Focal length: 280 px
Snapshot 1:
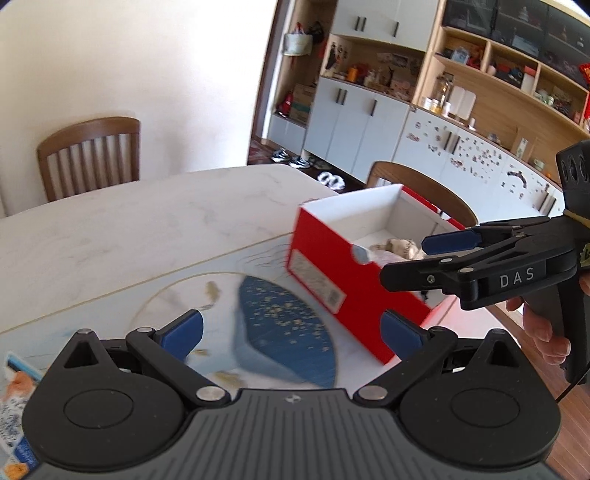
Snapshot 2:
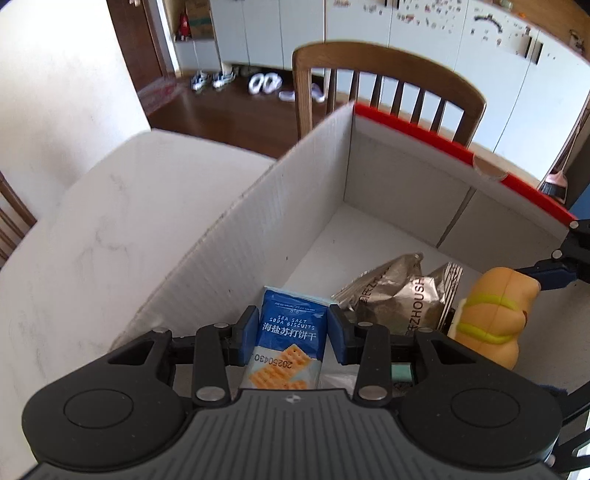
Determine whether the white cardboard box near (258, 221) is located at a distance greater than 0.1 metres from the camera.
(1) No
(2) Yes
(2) Yes
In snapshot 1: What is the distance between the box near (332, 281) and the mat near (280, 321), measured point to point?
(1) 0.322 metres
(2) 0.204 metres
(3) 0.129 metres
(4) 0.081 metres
(4) 0.081 metres
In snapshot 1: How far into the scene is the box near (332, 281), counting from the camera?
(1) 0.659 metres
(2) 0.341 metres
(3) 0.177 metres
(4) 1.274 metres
(2) 0.341 metres
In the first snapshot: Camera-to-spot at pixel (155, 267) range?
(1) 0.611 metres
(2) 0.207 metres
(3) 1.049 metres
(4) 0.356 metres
(4) 0.356 metres
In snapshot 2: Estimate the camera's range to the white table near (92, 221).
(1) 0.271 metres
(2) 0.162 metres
(1) 0.271 metres
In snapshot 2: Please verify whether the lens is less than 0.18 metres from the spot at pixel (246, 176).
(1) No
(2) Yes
(1) No
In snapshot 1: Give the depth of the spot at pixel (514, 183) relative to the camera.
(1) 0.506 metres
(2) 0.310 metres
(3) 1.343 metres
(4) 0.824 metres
(3) 1.343 metres
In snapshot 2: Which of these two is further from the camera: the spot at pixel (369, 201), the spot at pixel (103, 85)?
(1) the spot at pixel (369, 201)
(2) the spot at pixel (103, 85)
(2) the spot at pixel (103, 85)
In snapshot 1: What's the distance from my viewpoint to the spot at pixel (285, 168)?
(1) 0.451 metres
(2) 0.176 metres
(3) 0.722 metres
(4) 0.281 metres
(3) 0.722 metres
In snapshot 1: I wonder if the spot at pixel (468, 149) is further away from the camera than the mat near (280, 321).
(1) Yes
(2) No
(1) Yes
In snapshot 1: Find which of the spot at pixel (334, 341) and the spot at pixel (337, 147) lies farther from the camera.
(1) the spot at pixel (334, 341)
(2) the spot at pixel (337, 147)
(2) the spot at pixel (337, 147)
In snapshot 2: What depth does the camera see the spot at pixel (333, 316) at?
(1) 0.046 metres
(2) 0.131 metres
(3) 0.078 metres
(2) 0.131 metres
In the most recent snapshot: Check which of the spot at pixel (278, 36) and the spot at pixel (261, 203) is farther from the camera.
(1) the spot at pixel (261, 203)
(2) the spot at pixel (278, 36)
(2) the spot at pixel (278, 36)
